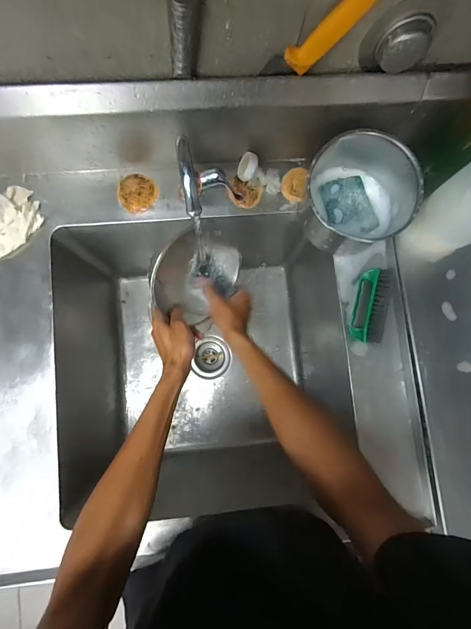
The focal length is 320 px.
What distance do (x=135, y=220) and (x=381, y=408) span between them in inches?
21.80

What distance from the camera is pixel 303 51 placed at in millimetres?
414

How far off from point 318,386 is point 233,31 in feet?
2.183

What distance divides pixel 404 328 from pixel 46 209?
2.194ft

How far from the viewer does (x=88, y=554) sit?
1.082ft

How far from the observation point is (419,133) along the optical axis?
54.0 centimetres

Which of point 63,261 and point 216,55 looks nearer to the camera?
point 216,55

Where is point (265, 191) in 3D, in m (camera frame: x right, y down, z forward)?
(0.056, -0.230, 0.597)

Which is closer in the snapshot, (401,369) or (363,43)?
(363,43)

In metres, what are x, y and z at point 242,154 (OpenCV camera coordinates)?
(0.013, -0.290, 0.581)

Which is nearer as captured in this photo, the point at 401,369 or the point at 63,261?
the point at 401,369

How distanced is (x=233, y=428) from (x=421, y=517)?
0.457m

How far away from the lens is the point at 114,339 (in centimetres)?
83.2

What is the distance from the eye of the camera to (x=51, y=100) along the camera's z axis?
44.0 centimetres

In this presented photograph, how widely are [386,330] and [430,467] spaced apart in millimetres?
238

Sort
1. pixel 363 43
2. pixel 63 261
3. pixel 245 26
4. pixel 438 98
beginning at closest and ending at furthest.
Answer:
pixel 245 26
pixel 363 43
pixel 438 98
pixel 63 261

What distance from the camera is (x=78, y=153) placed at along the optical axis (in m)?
0.601

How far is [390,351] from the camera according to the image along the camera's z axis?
569 mm

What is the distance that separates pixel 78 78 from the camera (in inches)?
17.12

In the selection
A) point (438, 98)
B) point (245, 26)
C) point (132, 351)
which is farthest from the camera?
point (132, 351)

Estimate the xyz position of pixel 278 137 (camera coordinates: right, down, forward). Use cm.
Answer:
(7.6, -31.1, 56.5)

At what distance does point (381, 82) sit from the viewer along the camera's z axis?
46.5 cm

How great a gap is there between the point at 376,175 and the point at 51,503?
30.86 inches
